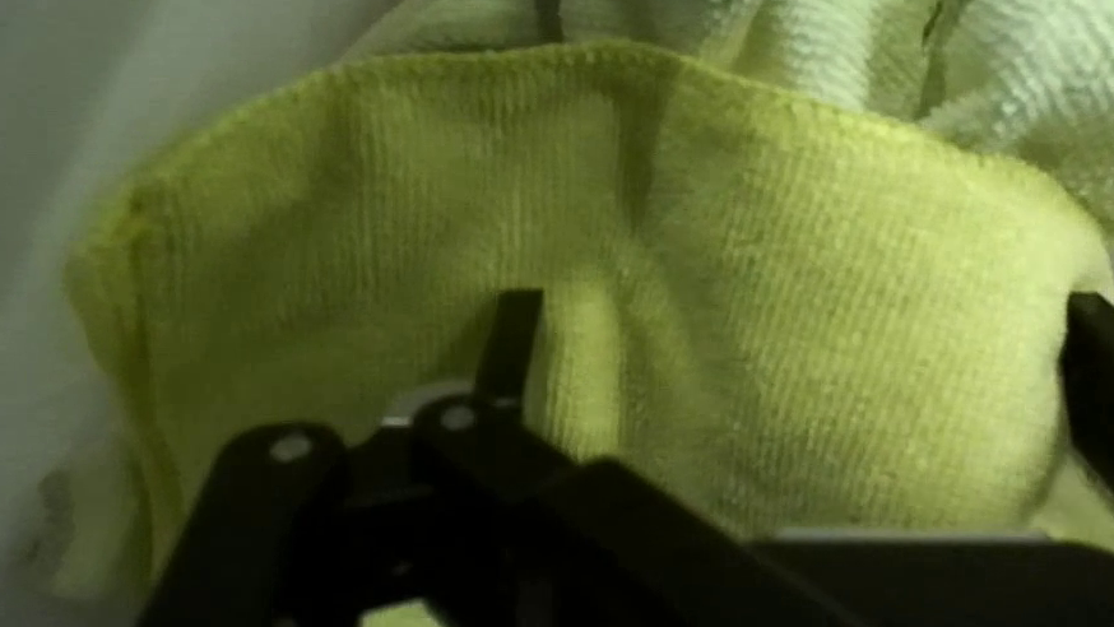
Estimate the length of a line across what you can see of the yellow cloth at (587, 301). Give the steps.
Actual span ≈ 15.1 cm
Endpoints: (80, 309), (1069, 294)
Span in pixels = √((1069 - 80)² + (309 - 294)²) = 989 px
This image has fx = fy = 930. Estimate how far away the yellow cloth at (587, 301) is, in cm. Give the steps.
Depth = focal length × actual span / span in pixels = 930 × 15.1 / 989 = 14.2 cm
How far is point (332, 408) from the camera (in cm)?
15.2
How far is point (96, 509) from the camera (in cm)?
17.8
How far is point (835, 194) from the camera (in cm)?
13.0
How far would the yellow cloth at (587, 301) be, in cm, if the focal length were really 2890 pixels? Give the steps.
Depth = focal length × actual span / span in pixels = 2890 × 15.1 / 989 = 44.1 cm
